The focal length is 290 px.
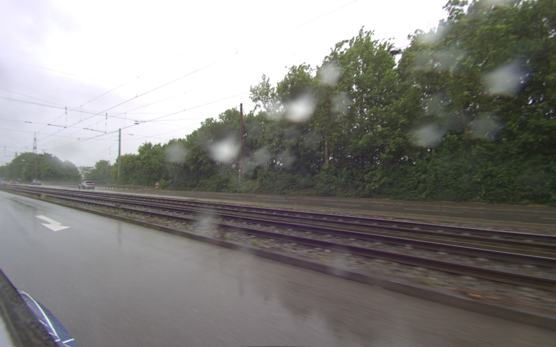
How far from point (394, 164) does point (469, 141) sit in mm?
5660

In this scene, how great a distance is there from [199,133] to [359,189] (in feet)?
90.0

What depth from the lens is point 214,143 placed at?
140ft

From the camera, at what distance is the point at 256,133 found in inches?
1545

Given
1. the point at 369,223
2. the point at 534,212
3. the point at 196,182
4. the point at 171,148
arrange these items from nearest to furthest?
the point at 369,223
the point at 534,212
the point at 196,182
the point at 171,148

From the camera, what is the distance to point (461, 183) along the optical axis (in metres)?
21.5

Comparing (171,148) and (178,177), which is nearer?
(178,177)

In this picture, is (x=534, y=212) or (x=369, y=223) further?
(x=534, y=212)

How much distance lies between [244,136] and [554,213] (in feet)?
113

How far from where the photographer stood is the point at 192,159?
42.4m

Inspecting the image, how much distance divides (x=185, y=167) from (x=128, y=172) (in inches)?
811

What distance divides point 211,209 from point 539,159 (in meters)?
20.7

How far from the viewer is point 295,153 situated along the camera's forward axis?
3249 cm

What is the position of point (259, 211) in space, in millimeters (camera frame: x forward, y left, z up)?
(13864, 659, -1825)

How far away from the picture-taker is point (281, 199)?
28.3m

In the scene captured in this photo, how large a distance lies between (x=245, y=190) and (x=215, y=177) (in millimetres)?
7034

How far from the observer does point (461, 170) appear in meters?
21.2

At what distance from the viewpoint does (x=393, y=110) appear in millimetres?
24011

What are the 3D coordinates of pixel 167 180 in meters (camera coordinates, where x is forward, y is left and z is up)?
(51.36, 18.81, -1.40)

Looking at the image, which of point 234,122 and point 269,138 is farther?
point 234,122

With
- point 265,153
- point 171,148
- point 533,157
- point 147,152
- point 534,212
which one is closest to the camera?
point 534,212

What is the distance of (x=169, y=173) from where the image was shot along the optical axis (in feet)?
160

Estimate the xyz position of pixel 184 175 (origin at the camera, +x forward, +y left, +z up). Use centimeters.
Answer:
(4578, 1415, -48)
